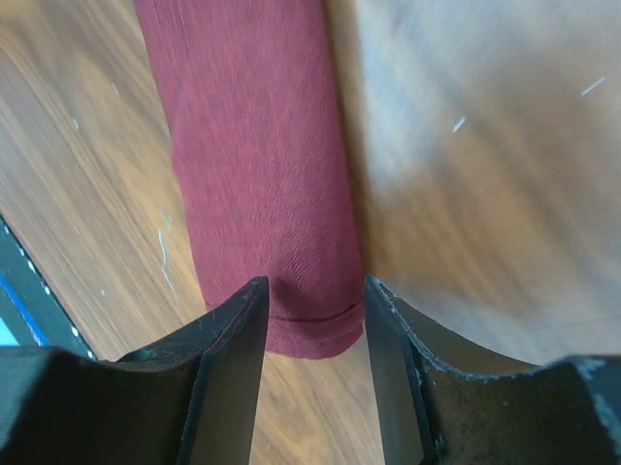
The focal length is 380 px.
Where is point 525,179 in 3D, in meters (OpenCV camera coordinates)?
(0.068, -0.019, 0.125)

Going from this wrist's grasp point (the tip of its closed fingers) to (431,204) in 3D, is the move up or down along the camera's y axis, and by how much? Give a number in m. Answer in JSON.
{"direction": "up", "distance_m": 0.030}

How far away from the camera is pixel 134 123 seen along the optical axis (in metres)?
0.204

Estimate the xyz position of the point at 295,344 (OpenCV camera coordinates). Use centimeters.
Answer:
(-1.0, 4.7, 17.0)

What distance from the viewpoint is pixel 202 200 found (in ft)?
0.580

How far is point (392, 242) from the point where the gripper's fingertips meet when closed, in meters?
0.036

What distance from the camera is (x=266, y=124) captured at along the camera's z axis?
0.479ft

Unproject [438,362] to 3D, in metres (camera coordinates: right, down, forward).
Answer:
(0.021, 0.022, 0.067)

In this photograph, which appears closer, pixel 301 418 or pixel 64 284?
pixel 301 418

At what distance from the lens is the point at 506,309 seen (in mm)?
143

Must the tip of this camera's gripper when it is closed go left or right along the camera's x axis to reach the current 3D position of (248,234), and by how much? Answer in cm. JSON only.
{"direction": "left", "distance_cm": 2.9}

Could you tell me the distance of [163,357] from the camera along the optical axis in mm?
71

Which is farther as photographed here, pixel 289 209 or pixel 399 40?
pixel 289 209

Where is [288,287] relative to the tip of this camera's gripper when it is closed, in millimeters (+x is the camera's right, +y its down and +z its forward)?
(-11, 3, 13)

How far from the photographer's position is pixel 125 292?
0.868 ft

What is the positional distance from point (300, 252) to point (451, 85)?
8.2 cm

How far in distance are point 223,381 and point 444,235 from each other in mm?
98

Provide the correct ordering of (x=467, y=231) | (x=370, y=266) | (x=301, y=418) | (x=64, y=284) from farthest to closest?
(x=64, y=284) > (x=301, y=418) > (x=370, y=266) > (x=467, y=231)

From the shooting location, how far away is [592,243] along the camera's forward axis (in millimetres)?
122

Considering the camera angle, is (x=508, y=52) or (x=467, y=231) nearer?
(x=508, y=52)

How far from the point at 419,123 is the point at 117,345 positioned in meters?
0.281

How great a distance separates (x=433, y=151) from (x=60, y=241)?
0.280m

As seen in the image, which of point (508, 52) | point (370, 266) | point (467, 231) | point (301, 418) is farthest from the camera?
point (301, 418)

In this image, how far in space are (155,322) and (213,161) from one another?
14.7 cm

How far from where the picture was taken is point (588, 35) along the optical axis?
0.106 meters

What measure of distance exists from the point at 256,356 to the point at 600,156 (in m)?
0.121

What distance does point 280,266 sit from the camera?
0.162m
